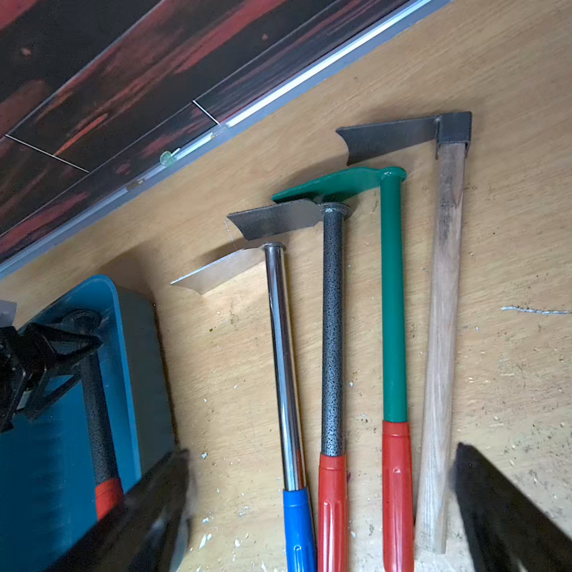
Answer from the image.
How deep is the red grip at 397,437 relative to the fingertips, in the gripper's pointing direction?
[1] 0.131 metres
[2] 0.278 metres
1
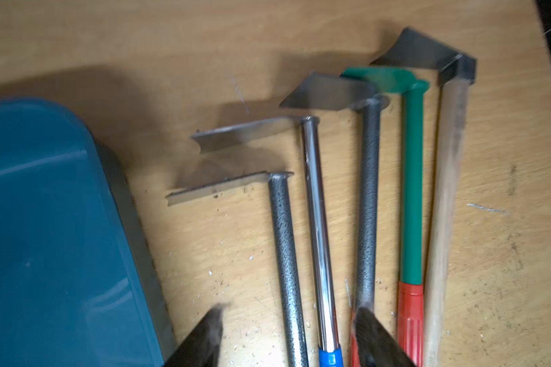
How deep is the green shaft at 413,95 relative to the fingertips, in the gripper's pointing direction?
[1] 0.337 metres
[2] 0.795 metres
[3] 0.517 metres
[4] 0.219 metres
4
